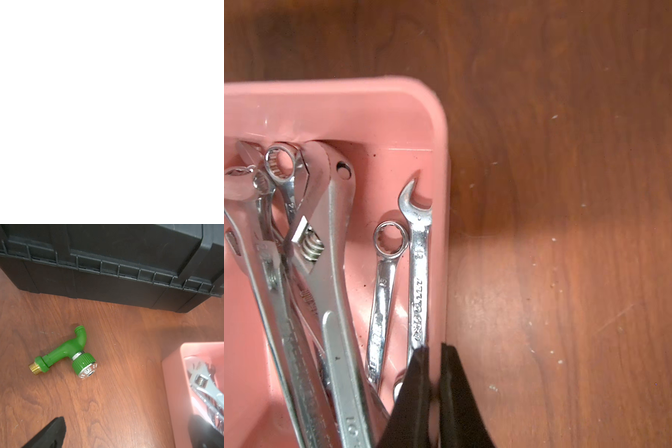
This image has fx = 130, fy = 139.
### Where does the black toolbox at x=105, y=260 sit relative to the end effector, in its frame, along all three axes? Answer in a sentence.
The black toolbox at x=105, y=260 is 3.4 centimetres left, 10.2 centimetres up and 16.0 centimetres forward.

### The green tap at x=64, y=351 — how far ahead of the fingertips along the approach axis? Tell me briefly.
About 13.5 centimetres, forward only.

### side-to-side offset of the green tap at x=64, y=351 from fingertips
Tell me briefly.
From here, 11.0 centimetres left.

